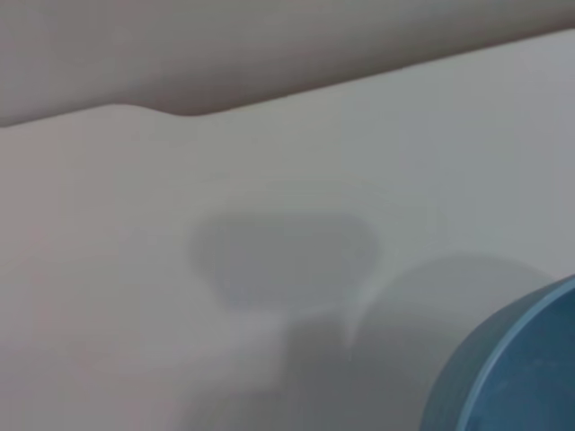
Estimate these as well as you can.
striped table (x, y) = no striped table in this image
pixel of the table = x=134, y=224
